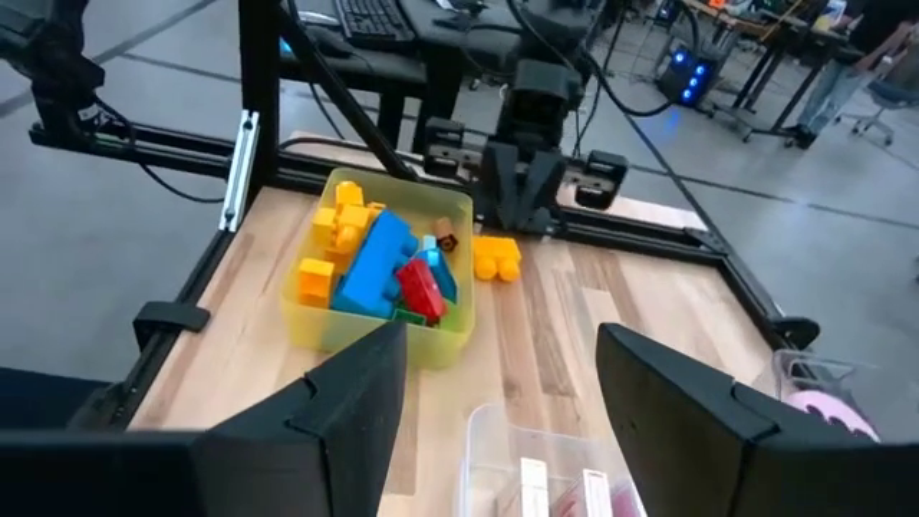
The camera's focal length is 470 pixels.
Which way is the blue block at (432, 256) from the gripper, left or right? Left
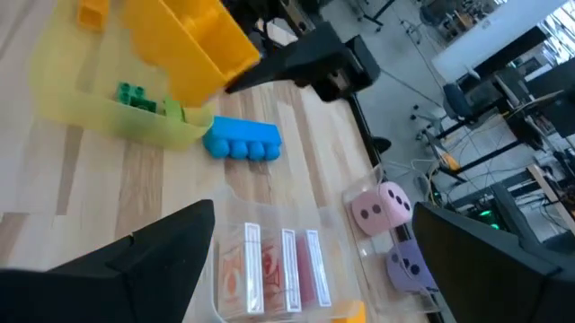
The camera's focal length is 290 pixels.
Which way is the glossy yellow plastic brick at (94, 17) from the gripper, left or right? Left
